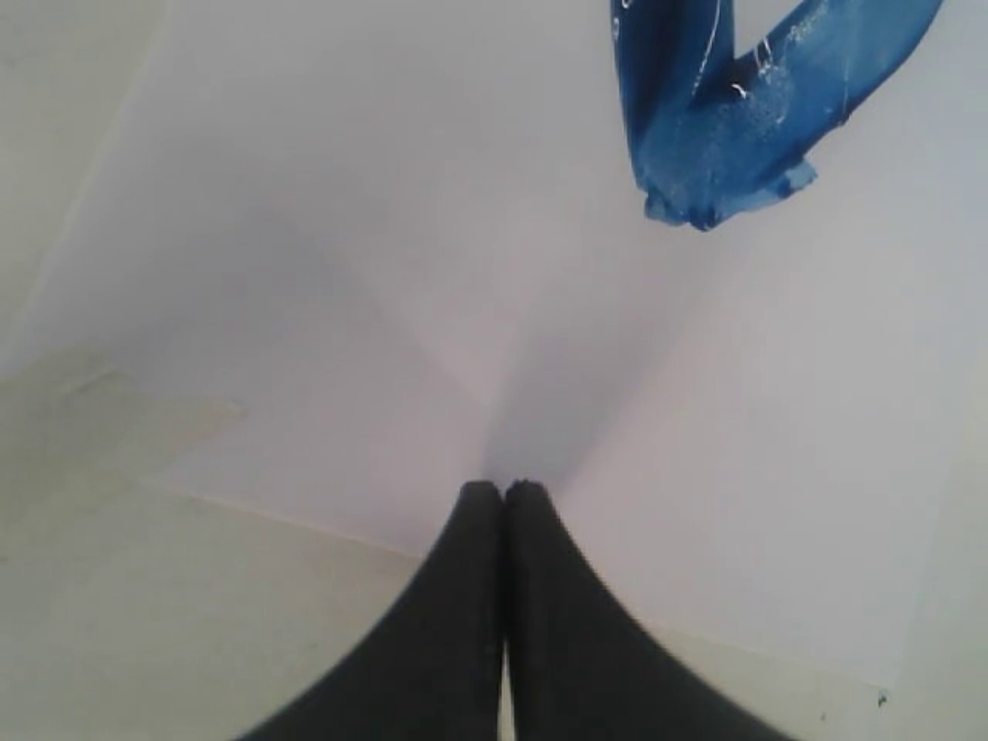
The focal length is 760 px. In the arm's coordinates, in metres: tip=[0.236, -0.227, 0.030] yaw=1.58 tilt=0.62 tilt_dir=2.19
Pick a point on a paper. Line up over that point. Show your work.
Paper: pixel (388, 309)
Where the gripper would land: (470, 523)
Offset right in the image ~ -0.016 m
Offset up in the image ~ 0.036 m
Image right, in the arm's axes = (cos(yaw), sin(yaw)) = (cos(1.58), sin(1.58)) = (-0.009, 1.000)
Image up, in the arm's axes = (-sin(yaw), cos(yaw)) = (-1.000, -0.009)
Move = offset right * image right + offset up * image up = -0.016 * (-0.009, 1.000) + 0.036 * (-1.000, -0.009) = (-0.036, -0.016) m
Target = tip + move = (0.236, -0.227) + (-0.036, -0.016) = (0.200, -0.243) m
Distance to move = sqrt((-0.036)**2 + (-0.016)**2) = 0.039 m
Lined up already (within 0.02 m)? 0.039 >= 0.02, so no
